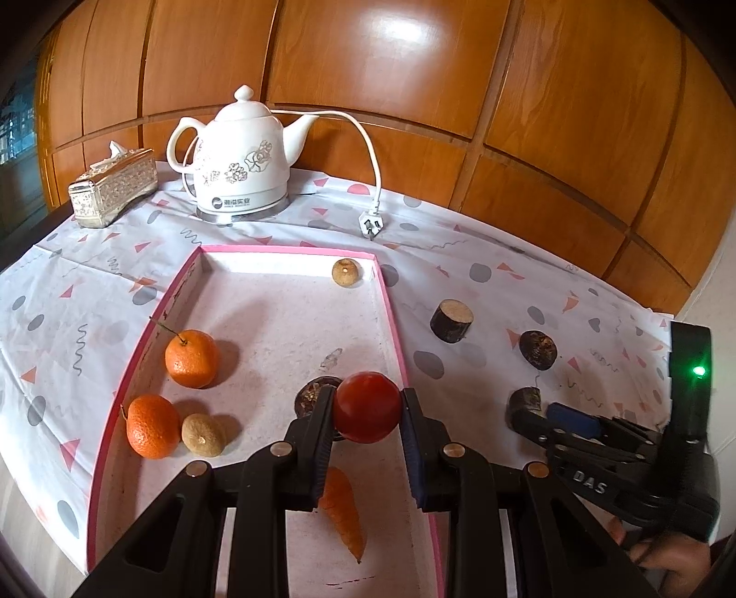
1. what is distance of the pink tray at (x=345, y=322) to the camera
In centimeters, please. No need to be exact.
24 cm, roughly.
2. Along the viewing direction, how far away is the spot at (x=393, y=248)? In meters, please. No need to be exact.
Close to 0.34 m.
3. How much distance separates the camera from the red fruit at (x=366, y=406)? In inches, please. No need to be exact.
It's 4 in away.
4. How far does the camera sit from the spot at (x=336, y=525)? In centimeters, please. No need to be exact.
About 12 cm from the camera.
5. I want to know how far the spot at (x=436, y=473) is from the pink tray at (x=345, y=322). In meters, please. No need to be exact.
Around 0.18 m.
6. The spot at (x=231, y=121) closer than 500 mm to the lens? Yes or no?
yes
